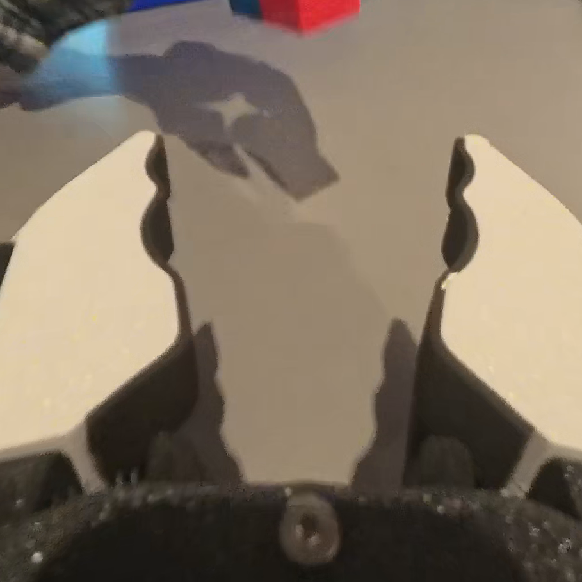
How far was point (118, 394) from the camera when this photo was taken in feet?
0.231

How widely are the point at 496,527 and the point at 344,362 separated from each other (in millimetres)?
182

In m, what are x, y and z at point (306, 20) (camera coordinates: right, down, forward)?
(0.006, -0.109, 0.186)

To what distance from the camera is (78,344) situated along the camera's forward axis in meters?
0.076

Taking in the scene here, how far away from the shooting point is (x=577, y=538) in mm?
55

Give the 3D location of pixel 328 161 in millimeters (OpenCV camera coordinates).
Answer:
(24, -86, 319)

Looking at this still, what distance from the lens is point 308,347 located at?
243 mm

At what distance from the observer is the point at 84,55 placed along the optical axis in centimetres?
44.8

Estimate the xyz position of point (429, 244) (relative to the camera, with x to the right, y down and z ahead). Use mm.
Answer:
(73, -27, 270)

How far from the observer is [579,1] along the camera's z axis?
421 mm

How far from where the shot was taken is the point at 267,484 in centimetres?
21.2

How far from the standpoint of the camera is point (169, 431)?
3.18 inches

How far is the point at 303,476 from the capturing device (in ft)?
0.696
